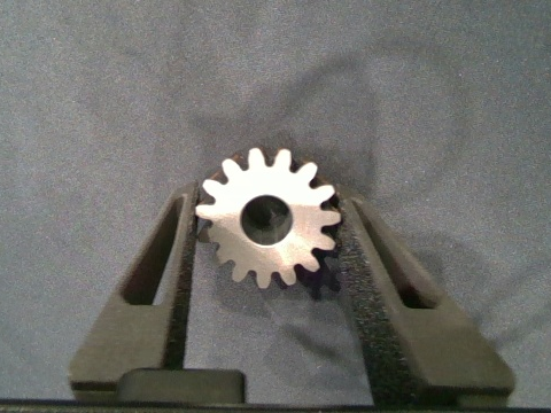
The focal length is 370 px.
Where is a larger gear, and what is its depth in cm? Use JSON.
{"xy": [269, 218], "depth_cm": 12.8}
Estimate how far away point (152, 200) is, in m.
0.133
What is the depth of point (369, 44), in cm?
11.8
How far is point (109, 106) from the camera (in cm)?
12.8
